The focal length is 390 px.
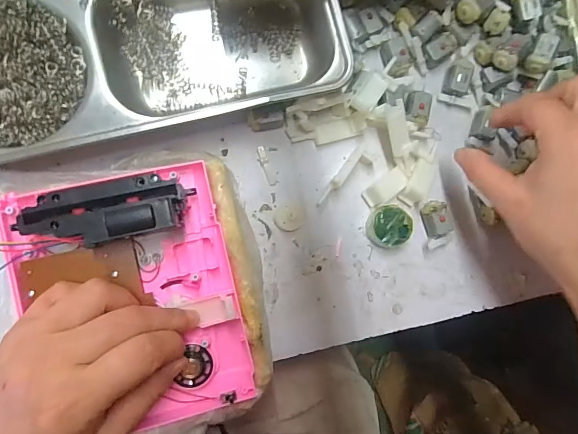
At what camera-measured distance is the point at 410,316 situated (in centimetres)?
32.1

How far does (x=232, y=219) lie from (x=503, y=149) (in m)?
0.240

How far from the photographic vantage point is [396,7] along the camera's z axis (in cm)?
31.8

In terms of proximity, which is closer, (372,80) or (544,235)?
(544,235)

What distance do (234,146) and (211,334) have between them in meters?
0.142

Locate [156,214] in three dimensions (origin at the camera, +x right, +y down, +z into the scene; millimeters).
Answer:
(-78, -2, 230)

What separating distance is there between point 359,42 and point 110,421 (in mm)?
309

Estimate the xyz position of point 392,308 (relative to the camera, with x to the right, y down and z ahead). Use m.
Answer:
(0.085, 0.075, 0.320)

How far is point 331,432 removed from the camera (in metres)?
0.361

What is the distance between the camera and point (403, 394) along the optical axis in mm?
993

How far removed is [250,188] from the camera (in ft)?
1.013

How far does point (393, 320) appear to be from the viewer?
12.56 inches

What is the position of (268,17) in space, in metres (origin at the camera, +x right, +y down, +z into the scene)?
(-0.016, -0.156, 0.305)

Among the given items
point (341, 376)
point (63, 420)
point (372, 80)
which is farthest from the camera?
point (341, 376)

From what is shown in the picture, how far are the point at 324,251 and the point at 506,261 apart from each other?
0.521 feet

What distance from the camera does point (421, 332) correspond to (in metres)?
1.018

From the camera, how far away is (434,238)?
31.9 cm

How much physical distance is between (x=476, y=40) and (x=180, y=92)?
0.814 ft

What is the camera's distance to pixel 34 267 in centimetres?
24.9

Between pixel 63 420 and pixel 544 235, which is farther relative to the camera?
pixel 544 235

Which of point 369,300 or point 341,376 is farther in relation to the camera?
point 341,376

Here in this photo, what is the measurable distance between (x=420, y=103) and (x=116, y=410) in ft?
0.982

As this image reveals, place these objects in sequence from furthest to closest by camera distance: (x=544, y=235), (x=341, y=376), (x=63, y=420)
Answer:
(x=341, y=376) → (x=544, y=235) → (x=63, y=420)
